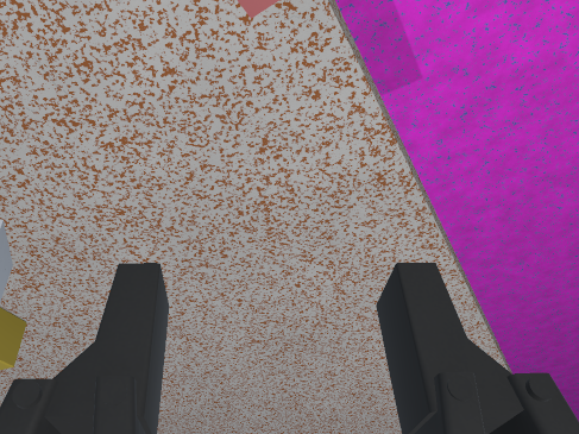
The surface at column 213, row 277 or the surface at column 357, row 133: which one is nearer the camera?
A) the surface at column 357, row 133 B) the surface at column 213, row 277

A)

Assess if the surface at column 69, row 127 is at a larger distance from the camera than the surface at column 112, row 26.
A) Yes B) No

A)

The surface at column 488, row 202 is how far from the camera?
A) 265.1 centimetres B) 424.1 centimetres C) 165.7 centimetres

C)

